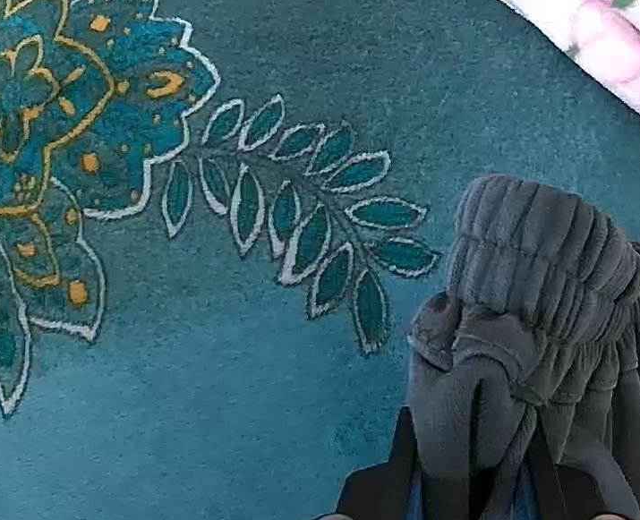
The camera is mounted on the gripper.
From the viewpoint of this shot, is pixel (x=75, y=167) under 40 cm away? Answer in JSON. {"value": true}
Tell me how far into the scene the teal patterned blanket seen at (x=109, y=224) sits, measured from the camera. Use centimeters. Answer in JSON. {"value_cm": 16.6}
Seen from the camera, which is farther off, pixel (x=605, y=107) or pixel (x=202, y=483)? Answer in JSON. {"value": "pixel (x=605, y=107)"}
If you measured from the camera, would pixel (x=248, y=219) or pixel (x=553, y=496) be closer? Answer in JSON. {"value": "pixel (x=553, y=496)"}
Less than 50 cm from the camera: is that where pixel (x=550, y=140) is? Answer in JSON. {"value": true}
What's the distance to pixel (x=77, y=21) from the camera position? Use centimeters. Answer in JSON. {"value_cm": 17.5}
Report the point-to-point distance between the teal patterned blanket seen at (x=109, y=224) and pixel (x=605, y=107). Use centimeters. Answer in JSON. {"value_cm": 21.3}
Pixel (x=553, y=496) from pixel (x=202, y=483), distance? Use centimeters. Answer in JSON. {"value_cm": 11.2}
